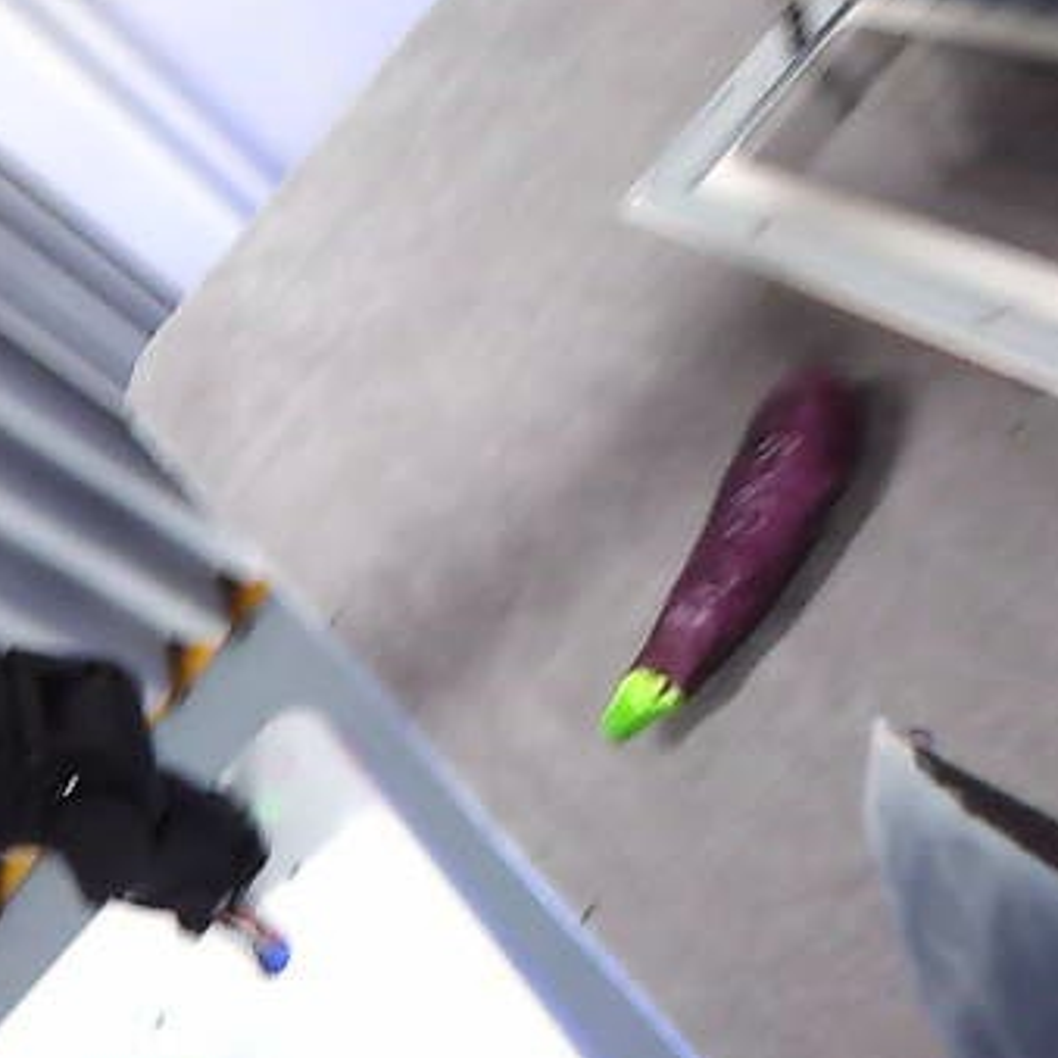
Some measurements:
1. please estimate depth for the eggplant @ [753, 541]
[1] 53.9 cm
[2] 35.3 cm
[1] 53.9 cm
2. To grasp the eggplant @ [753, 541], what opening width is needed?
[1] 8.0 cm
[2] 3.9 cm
[2] 3.9 cm
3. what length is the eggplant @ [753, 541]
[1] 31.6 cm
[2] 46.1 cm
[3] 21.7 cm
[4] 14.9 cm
[4] 14.9 cm
